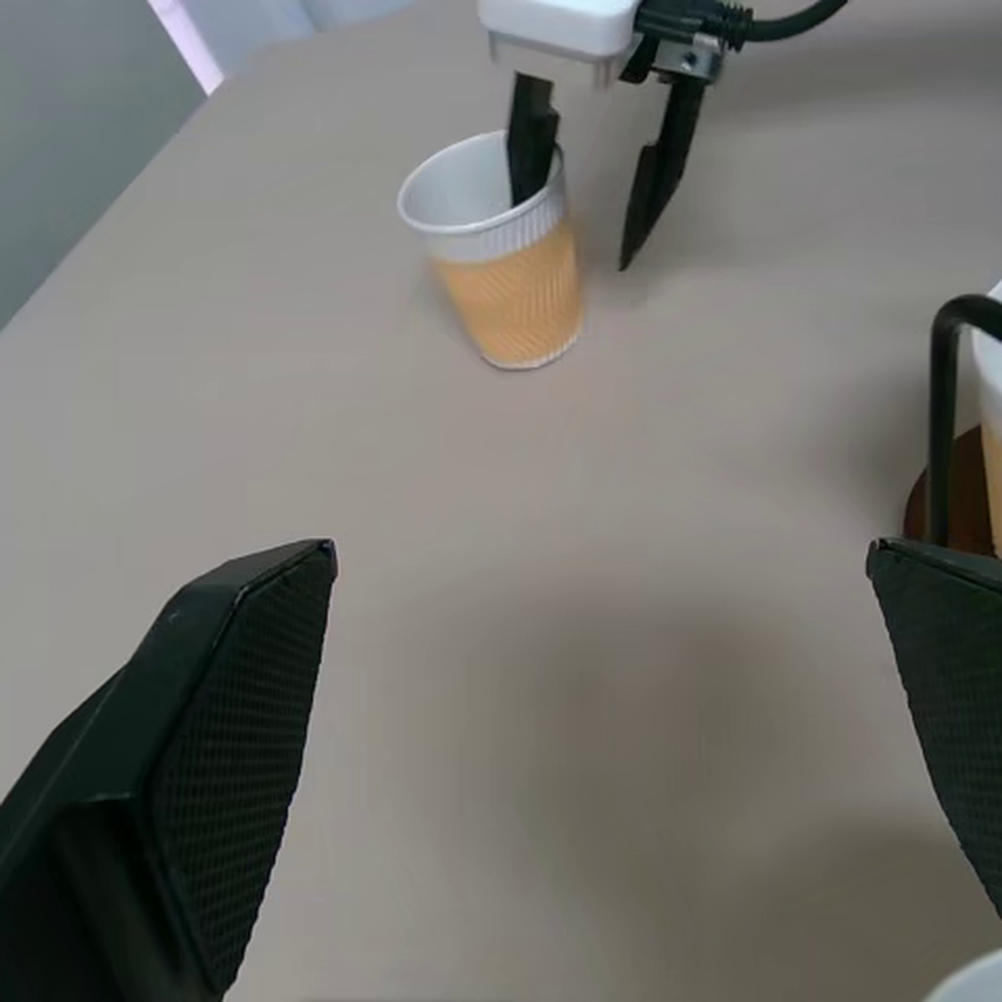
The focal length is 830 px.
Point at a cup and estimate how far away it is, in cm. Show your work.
Pixel: (502, 255)
Edge pixels: (458, 144), (571, 343)
Apparent size = sqrt((571 - 458)**2 + (343 - 144)**2) = 229 px
Physical size ~ 9.9 cm
Depth = focal length * physical size / apparent size = 830 * 9.9 / 229 = 35.9 cm
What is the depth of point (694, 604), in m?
0.287
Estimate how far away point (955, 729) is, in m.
0.084
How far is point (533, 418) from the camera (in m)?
0.369
